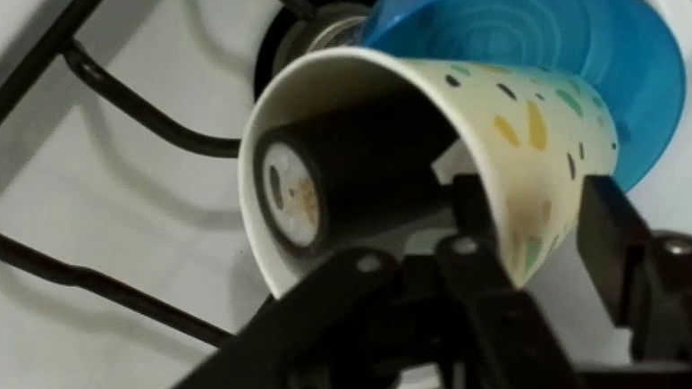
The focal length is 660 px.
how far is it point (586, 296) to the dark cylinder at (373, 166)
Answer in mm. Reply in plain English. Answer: ~221 millimetres
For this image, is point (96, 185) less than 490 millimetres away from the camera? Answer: Yes
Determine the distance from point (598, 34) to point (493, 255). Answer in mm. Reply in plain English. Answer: Roughly 118 millimetres in a straight line.
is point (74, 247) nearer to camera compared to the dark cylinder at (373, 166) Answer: No
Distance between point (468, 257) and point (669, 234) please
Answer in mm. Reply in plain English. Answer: Estimated: 43 millimetres.
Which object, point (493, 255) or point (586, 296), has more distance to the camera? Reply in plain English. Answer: Farther: point (586, 296)
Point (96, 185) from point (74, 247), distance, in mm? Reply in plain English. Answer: Around 26 millimetres.
